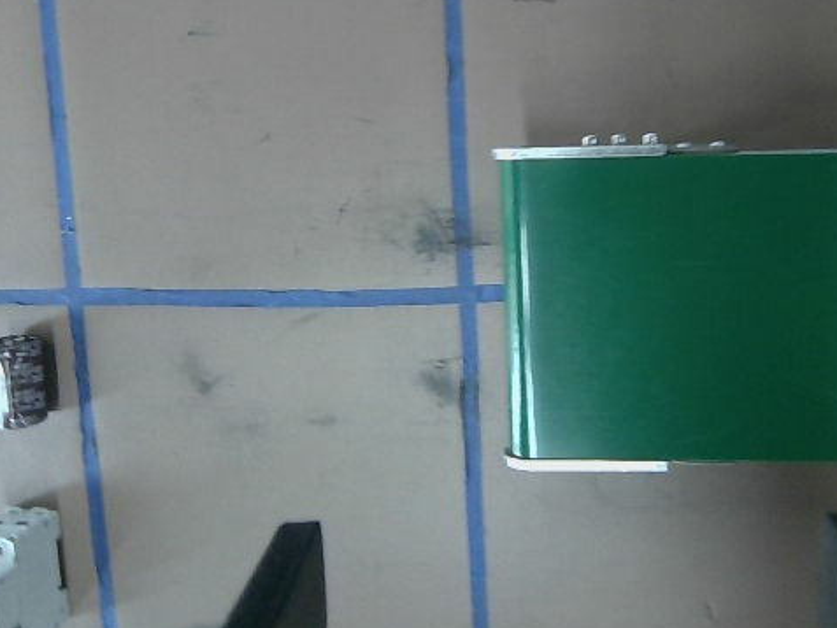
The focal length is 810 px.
Projected onto the approach axis, the distance from the fingertips to the capacitor located at (18,367) comes to 316 mm.
The capacitor located at (18,367) lies to the gripper's left.
